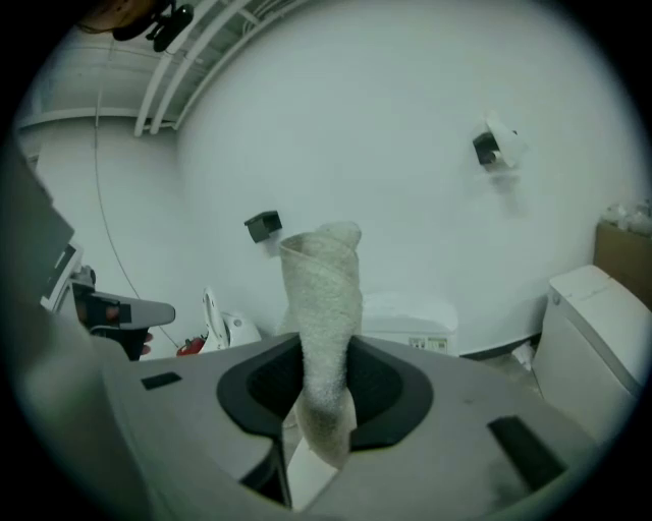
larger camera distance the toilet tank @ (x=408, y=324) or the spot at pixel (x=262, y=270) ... The spot at pixel (x=262, y=270).
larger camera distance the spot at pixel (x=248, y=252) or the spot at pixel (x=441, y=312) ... The spot at pixel (x=248, y=252).
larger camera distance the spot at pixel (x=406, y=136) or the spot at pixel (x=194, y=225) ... The spot at pixel (x=194, y=225).
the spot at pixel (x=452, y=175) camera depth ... 477 millimeters.
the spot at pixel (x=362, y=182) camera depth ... 632 millimeters.
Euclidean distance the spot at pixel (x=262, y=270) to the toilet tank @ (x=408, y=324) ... 935 millimeters.
